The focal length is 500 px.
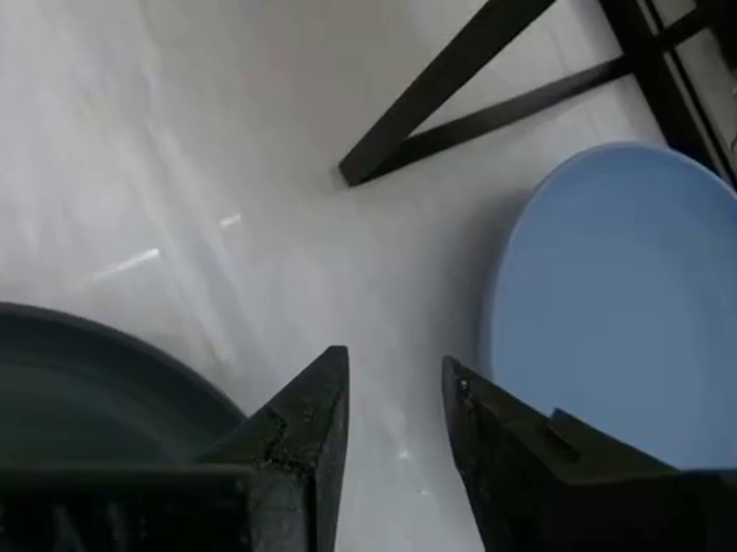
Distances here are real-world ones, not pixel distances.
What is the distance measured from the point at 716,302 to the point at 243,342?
9.51 inches

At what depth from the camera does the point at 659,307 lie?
9.91 inches

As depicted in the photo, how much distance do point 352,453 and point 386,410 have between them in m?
0.02

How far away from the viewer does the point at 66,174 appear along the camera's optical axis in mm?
151

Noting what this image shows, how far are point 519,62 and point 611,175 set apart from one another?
0.07 metres

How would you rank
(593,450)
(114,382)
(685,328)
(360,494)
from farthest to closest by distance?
(685,328), (360,494), (114,382), (593,450)

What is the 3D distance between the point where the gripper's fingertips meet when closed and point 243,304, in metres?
0.08

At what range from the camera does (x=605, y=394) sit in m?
0.23

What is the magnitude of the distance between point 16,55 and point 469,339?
0.19 metres

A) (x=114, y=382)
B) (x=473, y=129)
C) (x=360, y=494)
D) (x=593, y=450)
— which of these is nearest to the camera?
(x=593, y=450)

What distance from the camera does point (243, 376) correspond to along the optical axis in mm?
166

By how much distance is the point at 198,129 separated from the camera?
0.567ft

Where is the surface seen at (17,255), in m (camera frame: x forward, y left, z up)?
(0.142, 0.105, 0.006)

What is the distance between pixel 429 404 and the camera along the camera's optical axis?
196 millimetres

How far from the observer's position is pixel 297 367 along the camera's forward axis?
6.88 inches

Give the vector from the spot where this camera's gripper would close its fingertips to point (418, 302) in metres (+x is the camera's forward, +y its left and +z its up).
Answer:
(0.092, -0.016, 0.008)

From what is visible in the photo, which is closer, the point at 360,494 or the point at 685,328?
the point at 360,494

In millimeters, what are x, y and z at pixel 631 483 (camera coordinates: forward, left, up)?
(46, -24, -19)

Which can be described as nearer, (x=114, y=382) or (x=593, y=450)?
(x=593, y=450)

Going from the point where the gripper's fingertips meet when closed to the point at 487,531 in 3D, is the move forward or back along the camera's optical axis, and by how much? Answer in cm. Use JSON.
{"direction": "back", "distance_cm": 2.9}

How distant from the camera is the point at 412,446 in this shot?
19.0 centimetres

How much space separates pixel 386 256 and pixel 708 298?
181 millimetres

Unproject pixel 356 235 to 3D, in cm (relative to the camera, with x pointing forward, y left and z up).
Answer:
(19.4, 0.5, 1.6)

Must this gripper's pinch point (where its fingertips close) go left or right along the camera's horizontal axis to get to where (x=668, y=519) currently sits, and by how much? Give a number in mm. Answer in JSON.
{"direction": "right", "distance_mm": 20}

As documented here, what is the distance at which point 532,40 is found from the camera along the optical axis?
256 mm

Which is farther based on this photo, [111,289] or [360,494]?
[360,494]

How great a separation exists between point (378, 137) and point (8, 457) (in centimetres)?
15.0
